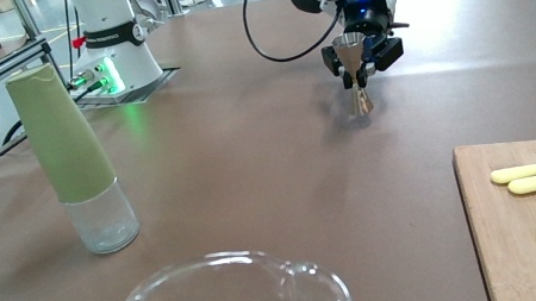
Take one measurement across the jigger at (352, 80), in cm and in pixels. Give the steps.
True span ≈ 13.2 cm
Edges: (347, 34), (357, 114)
Apparent span = √((357 - 347)² + (114 - 34)²) = 81 px
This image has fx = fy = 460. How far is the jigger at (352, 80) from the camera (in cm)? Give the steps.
Depth = focal length · true span / apparent span = 460 · 13.2 / 81 = 75.0 cm
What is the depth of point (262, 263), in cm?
19.1
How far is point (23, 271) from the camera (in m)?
0.581
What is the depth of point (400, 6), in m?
1.222
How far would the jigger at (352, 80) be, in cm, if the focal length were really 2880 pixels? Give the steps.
Depth = focal length · true span / apparent span = 2880 · 13.2 / 81 = 469.3 cm
